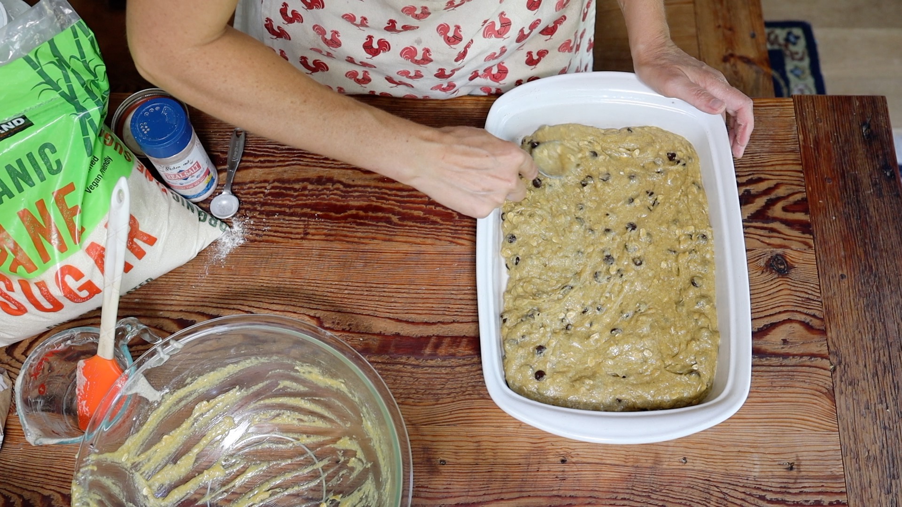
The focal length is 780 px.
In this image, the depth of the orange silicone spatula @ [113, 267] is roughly 68 cm.
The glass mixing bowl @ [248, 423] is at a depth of 74 cm.
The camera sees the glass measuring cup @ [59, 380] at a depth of 73 cm.
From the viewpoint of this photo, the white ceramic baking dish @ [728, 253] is 74 cm away.
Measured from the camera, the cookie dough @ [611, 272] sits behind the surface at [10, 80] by 12 cm.
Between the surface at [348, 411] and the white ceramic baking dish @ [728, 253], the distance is 39 cm.
